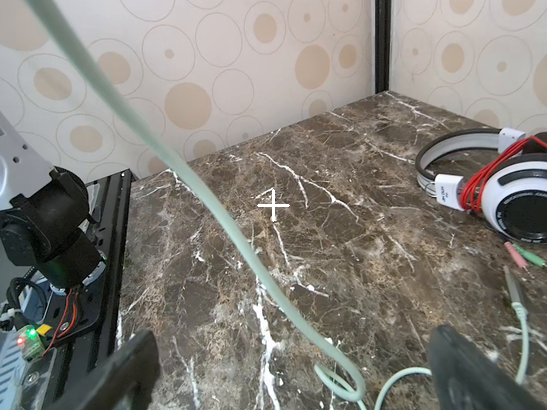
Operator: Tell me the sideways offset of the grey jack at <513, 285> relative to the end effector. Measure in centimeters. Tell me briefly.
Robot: Best guess: 22.5 centimeters right.
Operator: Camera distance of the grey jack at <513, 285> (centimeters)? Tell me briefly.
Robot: 28.7 centimeters.
